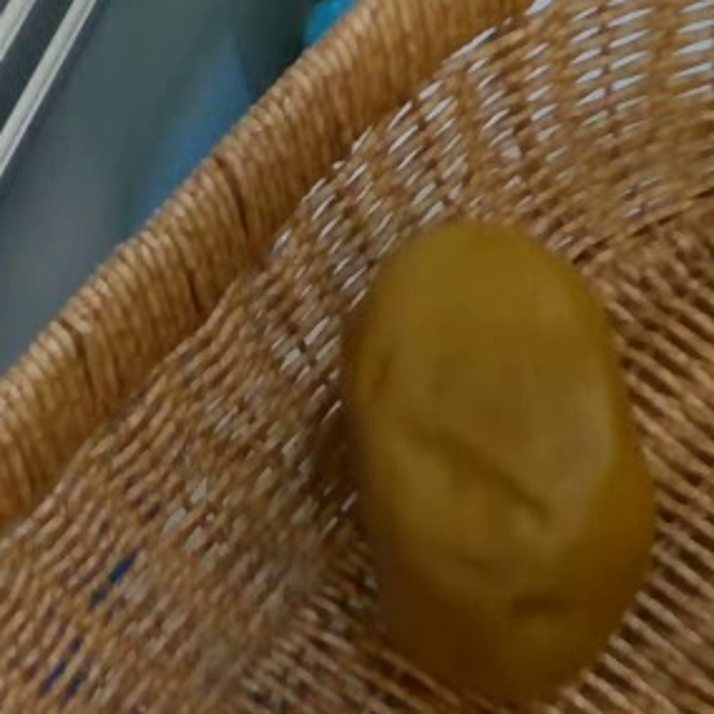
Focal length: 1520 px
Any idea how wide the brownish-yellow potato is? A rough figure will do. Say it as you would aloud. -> two inches
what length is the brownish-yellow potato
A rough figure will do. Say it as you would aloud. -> three inches
